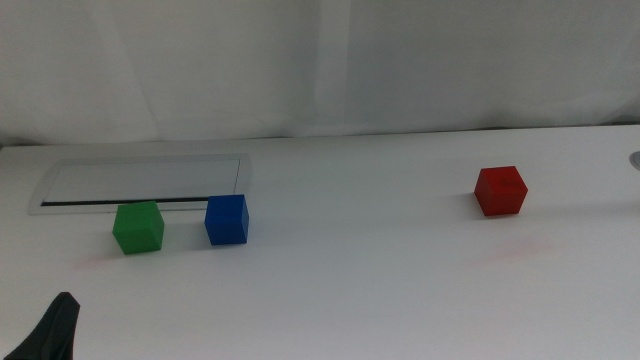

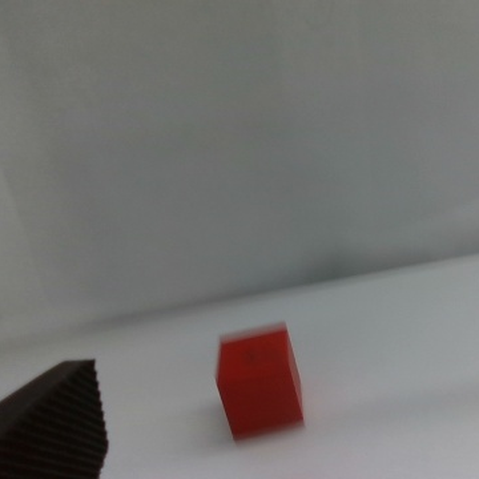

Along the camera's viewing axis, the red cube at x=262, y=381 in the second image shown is 397 millimetres out.
